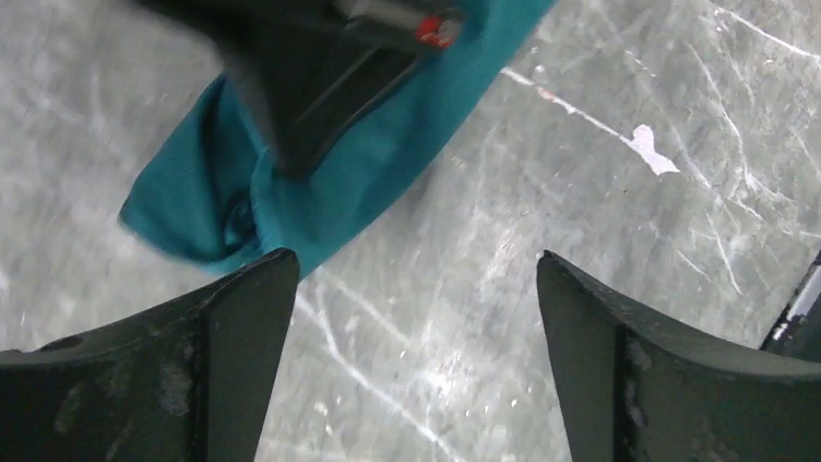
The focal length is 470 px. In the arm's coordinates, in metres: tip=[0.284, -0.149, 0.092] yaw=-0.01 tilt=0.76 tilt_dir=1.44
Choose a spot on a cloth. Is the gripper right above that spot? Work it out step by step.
Cloth: at (215, 210)
Where the gripper would land: (403, 215)
Error right in the picture ≈ -0.078 m
Error up in the picture ≈ 0.007 m
Picture right, in the arm's axes = (cos(yaw), sin(yaw)) = (cos(-0.01), sin(-0.01)) = (1.000, -0.010)
Picture up, in the arm's axes = (-sin(yaw), cos(yaw)) = (0.010, 1.000)
Move = error right × picture right + error up × picture up = -0.078 × (1.000, -0.010) + 0.007 × (0.010, 1.000) = (-0.078, 0.008) m
Goal = tip + move = (0.284, -0.149) + (-0.078, 0.008) = (0.206, -0.141) m
Length of the move = √((-0.078)² + 0.008²) = 0.078 m
Lined up (within 0.02 m)? 0.078 ≥ 0.02, so no
